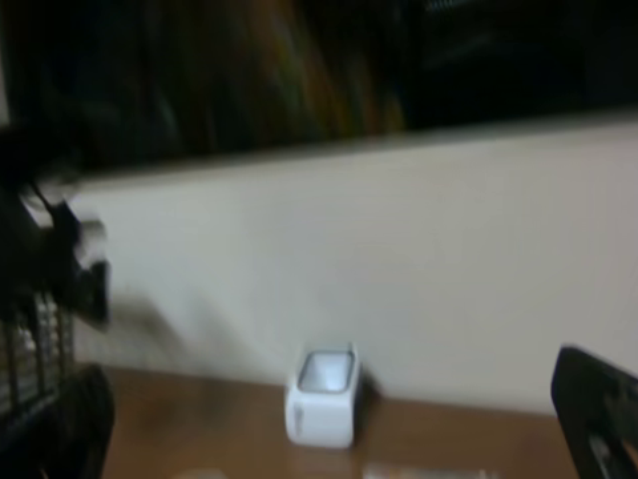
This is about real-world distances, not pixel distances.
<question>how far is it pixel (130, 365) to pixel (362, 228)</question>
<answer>approx. 0.568 metres</answer>
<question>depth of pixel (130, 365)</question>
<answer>approx. 0.868 metres</answer>
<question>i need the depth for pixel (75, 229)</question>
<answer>approx. 0.473 metres</answer>
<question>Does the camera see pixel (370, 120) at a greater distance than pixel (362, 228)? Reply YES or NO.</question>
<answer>YES</answer>
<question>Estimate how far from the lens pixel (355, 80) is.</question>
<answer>approx. 0.742 metres</answer>
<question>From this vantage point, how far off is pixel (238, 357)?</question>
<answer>approx. 0.761 metres</answer>
